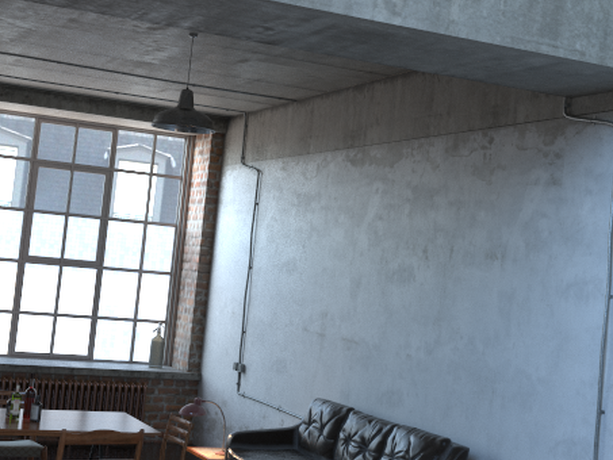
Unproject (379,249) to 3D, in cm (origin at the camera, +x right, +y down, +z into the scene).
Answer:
(63, 17, 1031)

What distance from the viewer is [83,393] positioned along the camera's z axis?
13.7 meters

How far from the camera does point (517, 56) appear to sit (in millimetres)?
6622

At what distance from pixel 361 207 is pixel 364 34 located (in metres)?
4.35

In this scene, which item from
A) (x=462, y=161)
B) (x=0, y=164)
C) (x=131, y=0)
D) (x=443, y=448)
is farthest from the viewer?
(x=0, y=164)

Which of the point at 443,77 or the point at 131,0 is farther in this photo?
the point at 443,77

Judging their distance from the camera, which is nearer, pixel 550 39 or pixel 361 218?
pixel 550 39

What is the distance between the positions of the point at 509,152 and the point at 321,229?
10.9ft

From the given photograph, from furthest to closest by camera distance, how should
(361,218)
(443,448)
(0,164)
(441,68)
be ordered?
(0,164)
(361,218)
(443,448)
(441,68)

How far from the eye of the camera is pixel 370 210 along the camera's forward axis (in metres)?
10.6

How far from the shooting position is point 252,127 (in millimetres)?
13656

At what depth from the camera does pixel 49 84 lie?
13.2m

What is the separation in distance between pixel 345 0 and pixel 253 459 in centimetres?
492

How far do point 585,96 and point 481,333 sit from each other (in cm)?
194

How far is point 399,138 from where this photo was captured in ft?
33.3

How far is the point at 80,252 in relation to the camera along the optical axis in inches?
579

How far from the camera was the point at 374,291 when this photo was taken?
10.3 metres

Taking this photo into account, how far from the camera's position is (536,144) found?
8.19 m

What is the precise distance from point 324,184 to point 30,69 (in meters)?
3.23

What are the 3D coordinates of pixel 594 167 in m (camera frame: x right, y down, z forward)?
(1.84, -0.40, 7.54)

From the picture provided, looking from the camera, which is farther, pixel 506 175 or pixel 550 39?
pixel 506 175

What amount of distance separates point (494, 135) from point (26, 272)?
7.50 metres

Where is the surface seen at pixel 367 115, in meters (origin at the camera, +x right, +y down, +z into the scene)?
(0.55, -1.04, 10.81)
